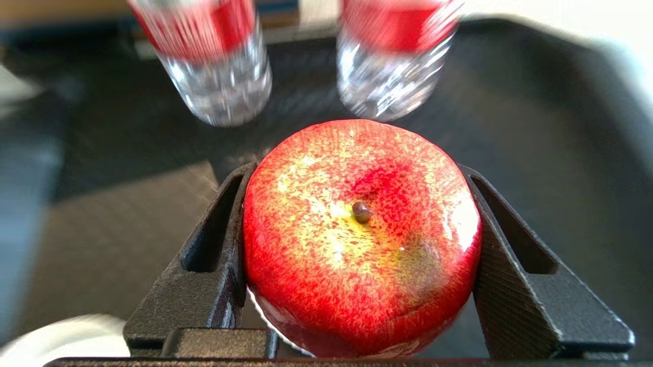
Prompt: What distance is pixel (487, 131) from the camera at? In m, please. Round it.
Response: 0.23 m

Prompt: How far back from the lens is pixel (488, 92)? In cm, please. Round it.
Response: 24 cm

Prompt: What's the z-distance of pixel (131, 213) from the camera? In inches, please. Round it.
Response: 8 in

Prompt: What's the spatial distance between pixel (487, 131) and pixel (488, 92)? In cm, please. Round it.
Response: 4 cm

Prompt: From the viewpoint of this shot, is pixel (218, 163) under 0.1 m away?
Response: No

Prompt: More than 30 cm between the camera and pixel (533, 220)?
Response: No

